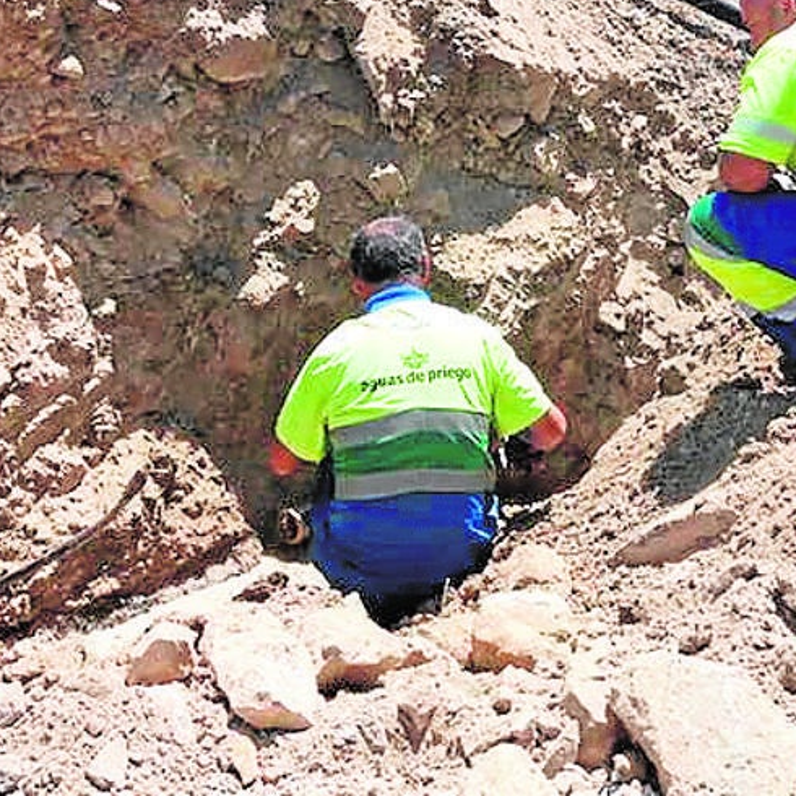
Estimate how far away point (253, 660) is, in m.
3.012
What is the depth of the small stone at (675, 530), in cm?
389.1
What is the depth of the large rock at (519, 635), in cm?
337.7
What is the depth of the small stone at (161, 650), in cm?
305.1
